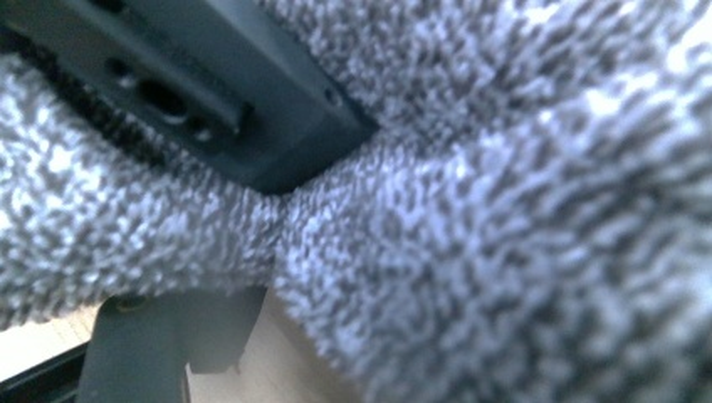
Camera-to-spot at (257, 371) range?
9.3 centimetres
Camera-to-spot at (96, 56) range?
4.5 centimetres
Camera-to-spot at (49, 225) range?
5.0 centimetres
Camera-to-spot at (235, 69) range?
4.7 centimetres
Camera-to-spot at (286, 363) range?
9.6 centimetres
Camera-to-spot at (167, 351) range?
5.1 centimetres
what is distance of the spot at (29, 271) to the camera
4.8 centimetres
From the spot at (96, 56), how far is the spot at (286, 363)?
8.1 centimetres
